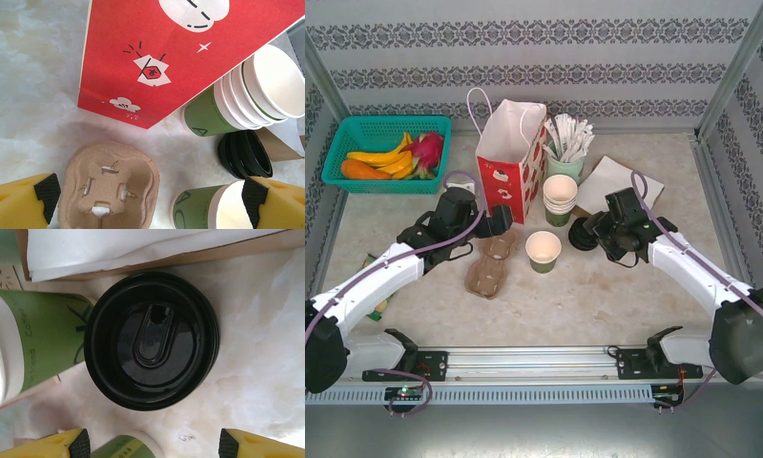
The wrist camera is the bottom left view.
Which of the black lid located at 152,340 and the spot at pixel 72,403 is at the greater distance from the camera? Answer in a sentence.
The spot at pixel 72,403 sits farther back.

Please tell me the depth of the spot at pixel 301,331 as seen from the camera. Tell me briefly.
About 0.142 m from the camera.

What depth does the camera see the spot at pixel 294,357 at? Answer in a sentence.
Its depth is about 0.147 m.

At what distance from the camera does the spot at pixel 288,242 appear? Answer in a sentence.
I'd say 0.116 m.

